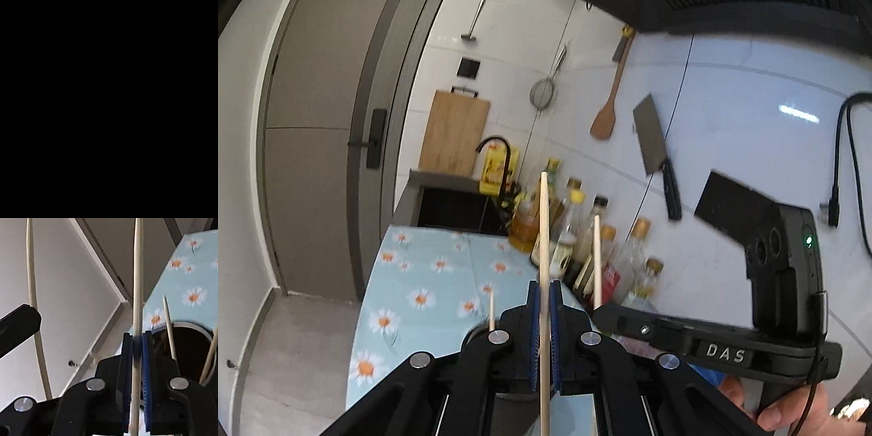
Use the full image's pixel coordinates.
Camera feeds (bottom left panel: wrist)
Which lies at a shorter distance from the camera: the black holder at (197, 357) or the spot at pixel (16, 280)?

The black holder at (197, 357).

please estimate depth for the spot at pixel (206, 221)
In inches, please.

27.5 inches.

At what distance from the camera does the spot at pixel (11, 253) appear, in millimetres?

1323 millimetres.

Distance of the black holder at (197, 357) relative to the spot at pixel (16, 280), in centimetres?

136.3 centimetres.

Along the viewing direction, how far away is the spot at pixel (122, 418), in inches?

2.9 inches.

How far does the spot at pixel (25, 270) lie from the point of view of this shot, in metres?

1.413 metres.

